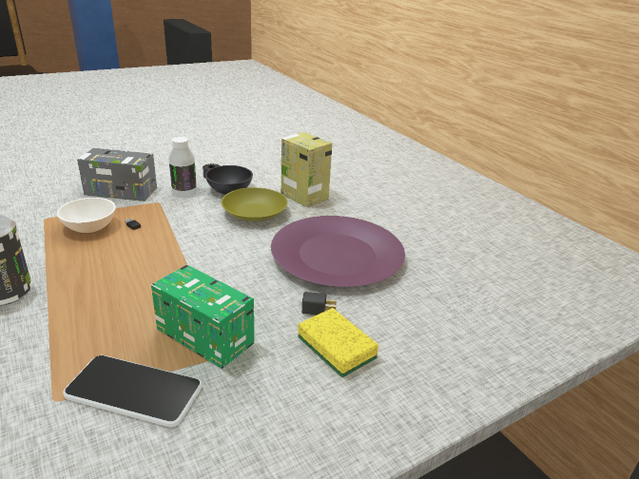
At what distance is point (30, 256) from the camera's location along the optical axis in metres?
0.854

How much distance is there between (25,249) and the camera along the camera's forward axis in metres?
0.869

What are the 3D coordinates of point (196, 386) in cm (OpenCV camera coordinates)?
(-14.4, 17.2, 62.3)

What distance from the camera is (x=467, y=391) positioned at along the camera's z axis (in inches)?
25.54

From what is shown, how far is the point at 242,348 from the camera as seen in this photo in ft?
2.243

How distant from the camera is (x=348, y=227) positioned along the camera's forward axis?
38.05 inches

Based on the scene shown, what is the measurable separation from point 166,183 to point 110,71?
976 millimetres

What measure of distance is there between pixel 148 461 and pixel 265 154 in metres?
0.852

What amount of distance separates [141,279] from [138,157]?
0.319 meters

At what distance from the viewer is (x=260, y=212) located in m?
1.013

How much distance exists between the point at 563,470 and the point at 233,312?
3.305ft

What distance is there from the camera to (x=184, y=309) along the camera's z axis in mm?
655

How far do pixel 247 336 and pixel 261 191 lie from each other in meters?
0.433

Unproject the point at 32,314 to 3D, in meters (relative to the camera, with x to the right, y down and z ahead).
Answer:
(-0.394, 0.102, 0.733)

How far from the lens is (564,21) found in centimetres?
98.1

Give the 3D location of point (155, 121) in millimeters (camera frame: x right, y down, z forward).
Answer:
(-444, -321, 1440)

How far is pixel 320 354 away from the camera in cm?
68.1

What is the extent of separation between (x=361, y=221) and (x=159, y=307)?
1.388 feet
